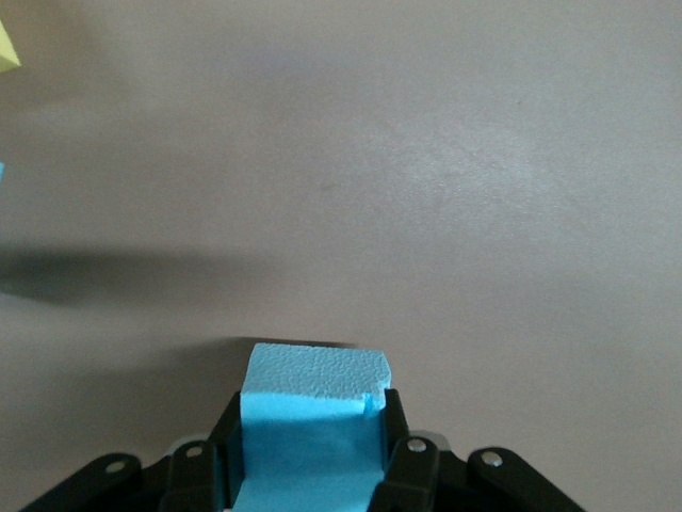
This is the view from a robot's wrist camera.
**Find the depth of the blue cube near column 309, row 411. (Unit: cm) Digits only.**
13.6

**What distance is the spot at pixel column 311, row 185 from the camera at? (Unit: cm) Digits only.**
20.8

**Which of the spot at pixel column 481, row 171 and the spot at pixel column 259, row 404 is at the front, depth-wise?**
spot at pixel column 259, row 404

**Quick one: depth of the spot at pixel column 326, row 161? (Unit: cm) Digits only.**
20.8

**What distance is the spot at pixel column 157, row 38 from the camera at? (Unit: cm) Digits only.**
19.5

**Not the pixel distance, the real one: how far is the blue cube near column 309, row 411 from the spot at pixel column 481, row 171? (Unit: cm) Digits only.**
15.2

